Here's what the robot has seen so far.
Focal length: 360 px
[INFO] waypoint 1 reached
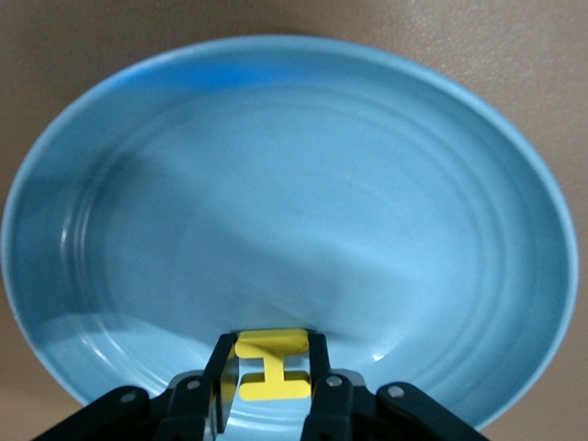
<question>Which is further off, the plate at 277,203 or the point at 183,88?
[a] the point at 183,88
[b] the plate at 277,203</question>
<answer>b</answer>
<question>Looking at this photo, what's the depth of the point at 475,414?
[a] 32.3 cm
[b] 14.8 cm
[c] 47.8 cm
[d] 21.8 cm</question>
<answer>b</answer>
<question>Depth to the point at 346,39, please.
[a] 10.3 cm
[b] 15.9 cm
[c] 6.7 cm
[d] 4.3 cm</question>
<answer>a</answer>
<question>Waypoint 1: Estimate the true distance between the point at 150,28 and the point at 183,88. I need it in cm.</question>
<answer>2.5 cm</answer>
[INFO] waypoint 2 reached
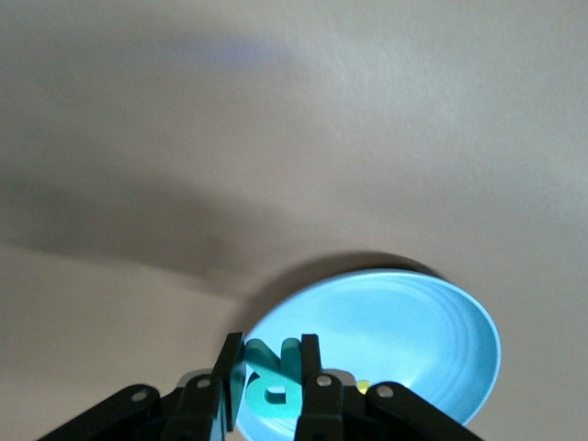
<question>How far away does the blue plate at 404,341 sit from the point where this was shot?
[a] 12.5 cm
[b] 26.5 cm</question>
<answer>b</answer>
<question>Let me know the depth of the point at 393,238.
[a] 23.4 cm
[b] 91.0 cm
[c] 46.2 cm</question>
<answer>a</answer>
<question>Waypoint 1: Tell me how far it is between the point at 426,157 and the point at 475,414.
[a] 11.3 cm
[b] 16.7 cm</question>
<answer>a</answer>
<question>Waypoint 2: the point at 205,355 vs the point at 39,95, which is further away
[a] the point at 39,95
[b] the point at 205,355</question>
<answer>b</answer>
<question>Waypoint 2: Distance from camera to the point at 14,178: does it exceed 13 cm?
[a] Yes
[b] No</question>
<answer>a</answer>
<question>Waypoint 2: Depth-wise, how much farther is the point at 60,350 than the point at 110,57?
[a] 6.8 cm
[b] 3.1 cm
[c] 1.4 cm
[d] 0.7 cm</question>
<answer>a</answer>
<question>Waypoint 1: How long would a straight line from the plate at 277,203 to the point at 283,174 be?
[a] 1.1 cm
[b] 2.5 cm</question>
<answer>a</answer>
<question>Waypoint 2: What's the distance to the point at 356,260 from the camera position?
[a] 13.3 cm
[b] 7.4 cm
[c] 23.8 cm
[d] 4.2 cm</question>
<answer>c</answer>
